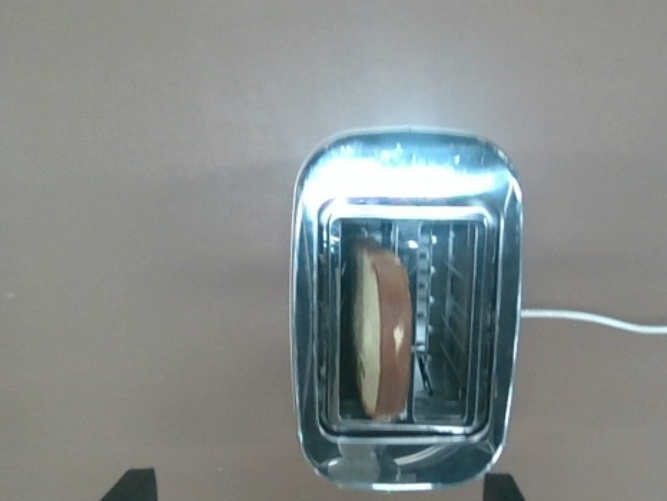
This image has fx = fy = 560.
(1) Estimate how far from the lens the bread @ 380,337 is.
Solution: 12.5 inches
(2) Measure how far the bread @ 380,337 and point 241,424 are from each other.
Solution: 12.1 inches
(3) Point 580,138 is how far from the camera?
Solution: 20.4 inches
(4) What's the distance from my viewpoint to the toaster @ 392,460?
Solution: 14.8 inches
(5) distance the toaster @ 392,460 and point 641,165
Solution: 14.6 inches
(6) Estimate the camera's range to point 42,304.
Solution: 22.3 inches
